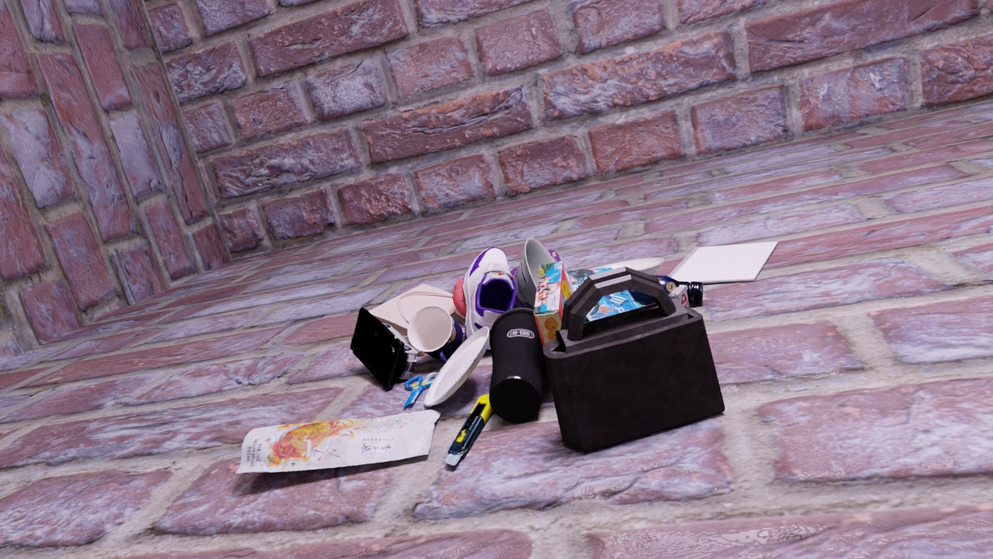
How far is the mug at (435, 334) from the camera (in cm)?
129.7
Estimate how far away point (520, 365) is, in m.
1.014
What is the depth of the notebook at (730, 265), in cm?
145.7
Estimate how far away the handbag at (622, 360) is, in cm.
88.2
